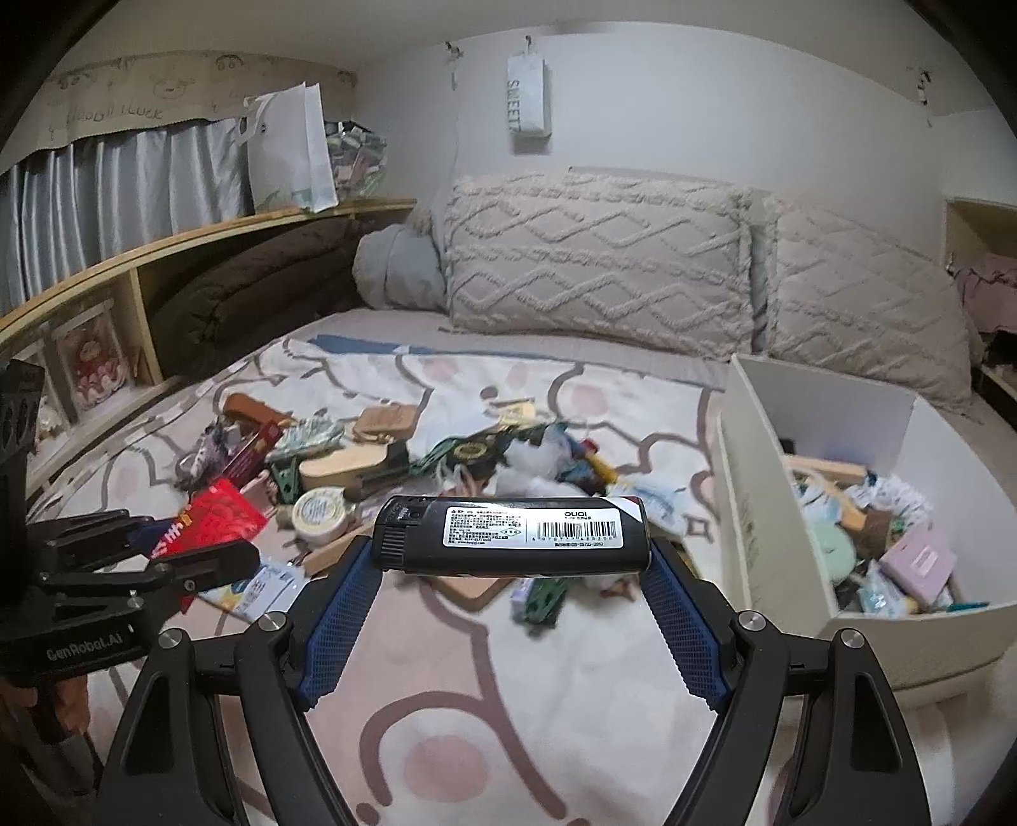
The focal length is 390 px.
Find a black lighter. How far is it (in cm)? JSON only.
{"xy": [512, 532], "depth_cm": 10.6}
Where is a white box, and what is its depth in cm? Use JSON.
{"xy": [837, 413], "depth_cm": 31.8}
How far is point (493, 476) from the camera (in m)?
0.372
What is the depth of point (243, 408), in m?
0.407
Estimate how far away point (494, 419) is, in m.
0.405
